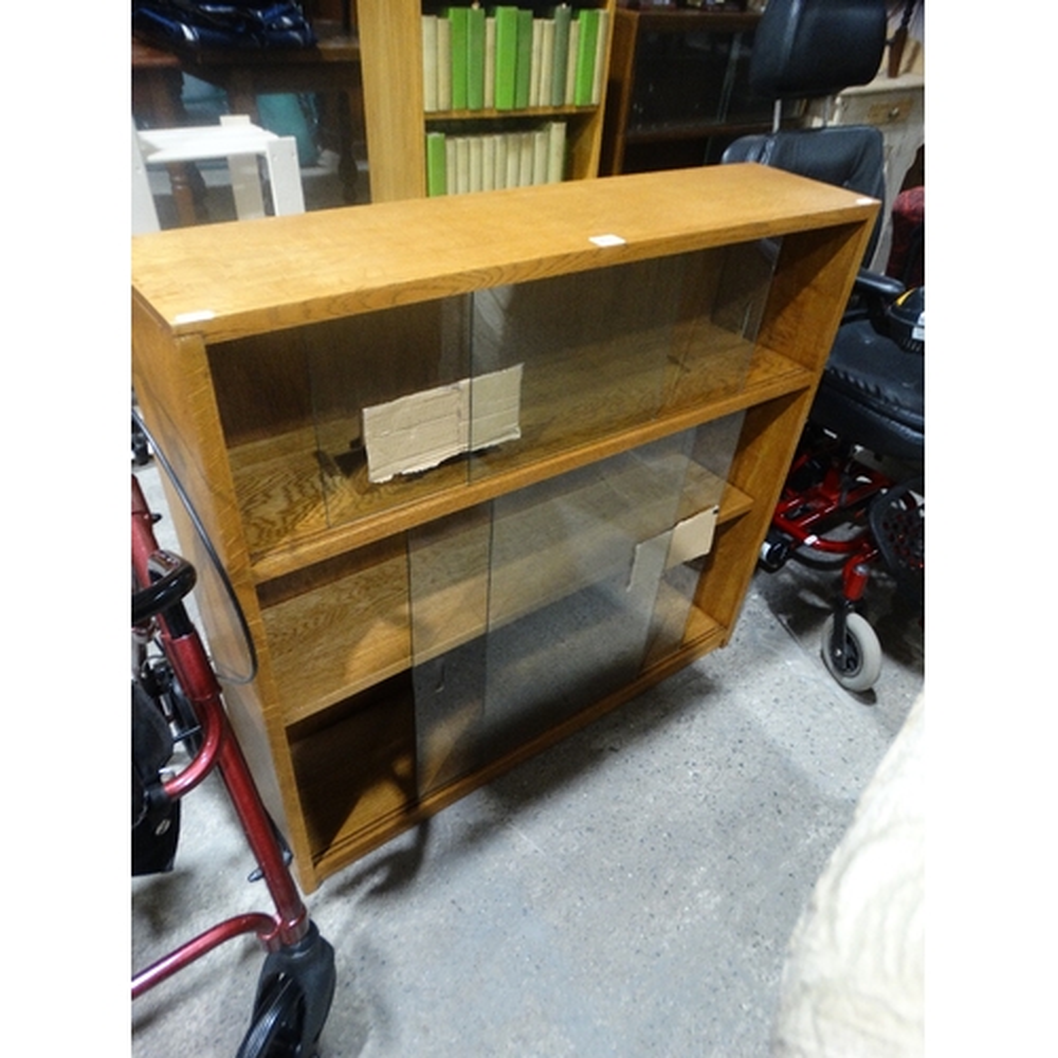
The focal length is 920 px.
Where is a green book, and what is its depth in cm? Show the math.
Pixel: (458, 51)
Endpoints: (455, 7), (460, 108)
Size in pixels = sqrt((460 - 455)**2 + (108 - 7)**2) = 101 px
Physical size ~ 20.1 cm
Distance = focal length * physical size / size in pixels = 920 * 20.1 / 101 = 183.1 cm
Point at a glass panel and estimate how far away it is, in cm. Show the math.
Pixel: (538, 606)
Endpoints: (420, 788), (686, 432)
Size in pixels = sqrt((686 - 420)**2 + (788 - 432)**2) = 444 px
Physical size ~ 62.3 cm
Distance = focal length * physical size / size in pixels = 920 * 62.3 / 444 = 129.1 cm
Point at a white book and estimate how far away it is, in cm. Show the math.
Pixel: (430, 62)
Endpoints: (428, 113), (430, 15)
Size in pixels = sqrt((430 - 428)**2 + (113 - 15)**2) = 98 px
Physical size ~ 19.6 cm
Distance = focal length * physical size / size in pixels = 920 * 19.6 / 98 = 184.0 cm
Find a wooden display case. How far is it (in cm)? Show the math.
Pixel: (513, 515)
Endpoints: (221, 667), (817, 185)
Size in pixels = sqrt((817 - 221)**2 + (667 - 185)**2) = 767 px
Physical size ~ 94.0 cm
Distance = focal length * physical size / size in pixels = 920 * 94.0 / 767 = 112.8 cm
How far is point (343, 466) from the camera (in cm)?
100.9
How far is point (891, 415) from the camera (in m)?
1.419
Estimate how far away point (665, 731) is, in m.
1.486
